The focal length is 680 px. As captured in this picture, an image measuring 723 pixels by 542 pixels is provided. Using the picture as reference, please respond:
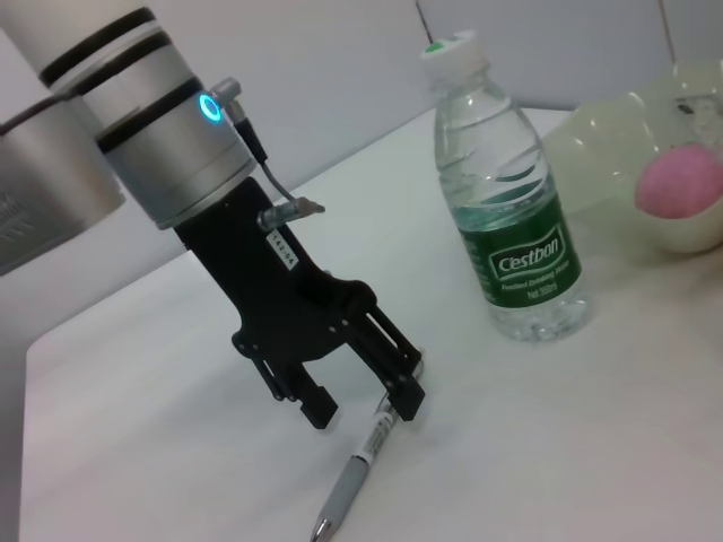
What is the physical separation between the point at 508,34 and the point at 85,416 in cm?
55.1

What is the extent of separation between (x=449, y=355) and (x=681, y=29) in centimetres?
31.9

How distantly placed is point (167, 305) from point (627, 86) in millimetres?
487

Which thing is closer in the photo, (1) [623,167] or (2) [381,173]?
(1) [623,167]

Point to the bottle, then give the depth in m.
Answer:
(514, 237), 0.364 m

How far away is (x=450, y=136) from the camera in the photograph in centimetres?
35.6

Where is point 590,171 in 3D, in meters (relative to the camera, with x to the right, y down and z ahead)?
(0.165, -0.076, 0.514)

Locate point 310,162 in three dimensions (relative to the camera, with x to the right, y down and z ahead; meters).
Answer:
(-0.075, -0.141, 0.867)

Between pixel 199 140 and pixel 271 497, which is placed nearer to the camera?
pixel 199 140

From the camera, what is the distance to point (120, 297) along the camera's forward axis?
2.585ft

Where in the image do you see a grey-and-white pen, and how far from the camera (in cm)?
[355, 475], 35.9 cm

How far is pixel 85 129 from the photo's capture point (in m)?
0.27

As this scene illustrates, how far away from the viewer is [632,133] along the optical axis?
524mm

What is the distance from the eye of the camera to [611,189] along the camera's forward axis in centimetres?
50.8

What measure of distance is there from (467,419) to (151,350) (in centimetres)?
35.5

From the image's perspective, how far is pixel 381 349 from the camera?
0.34m

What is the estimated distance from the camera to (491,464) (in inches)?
13.30

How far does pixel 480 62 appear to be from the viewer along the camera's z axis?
0.34 m

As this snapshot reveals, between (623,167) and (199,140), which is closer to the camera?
(199,140)
